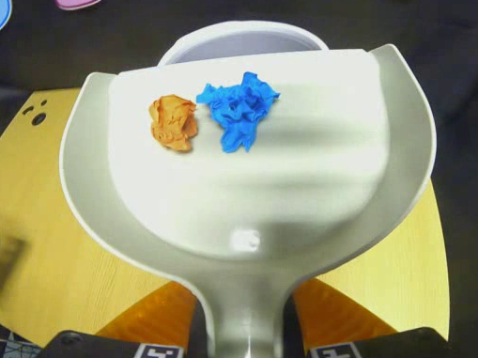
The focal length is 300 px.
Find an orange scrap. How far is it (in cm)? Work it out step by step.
Position in the image: (173, 121)
Endpoints: (151, 124), (197, 124)
Span in pixels = 197 - 151 = 46 px
True span ~ 2.7 cm
Distance = focal length * true span / span in pixels = 300 * 2.7 / 46 = 17.6 cm
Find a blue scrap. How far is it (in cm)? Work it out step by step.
Position in the image: (237, 110)
Endpoints: (216, 124), (275, 91)
Span in pixels = sqrt((275 - 216)**2 + (124 - 91)**2) = 68 px
True span ~ 4.0 cm
Distance = focal length * true span / span in pixels = 300 * 4.0 / 68 = 17.6 cm
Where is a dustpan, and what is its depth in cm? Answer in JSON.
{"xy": [298, 187], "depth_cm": 15.4}
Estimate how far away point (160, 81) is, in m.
0.184
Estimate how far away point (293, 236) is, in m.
0.143
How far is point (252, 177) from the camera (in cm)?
15.9
